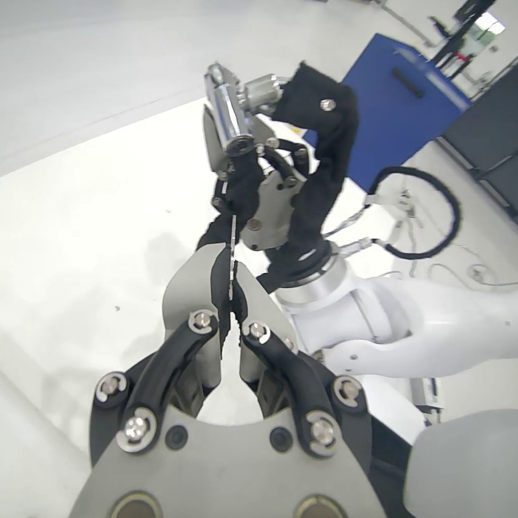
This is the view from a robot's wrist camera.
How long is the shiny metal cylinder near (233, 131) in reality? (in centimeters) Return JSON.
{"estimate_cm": 6}
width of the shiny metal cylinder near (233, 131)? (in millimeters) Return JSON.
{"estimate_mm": 16}
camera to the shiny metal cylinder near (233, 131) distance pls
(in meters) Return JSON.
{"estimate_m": 0.13}
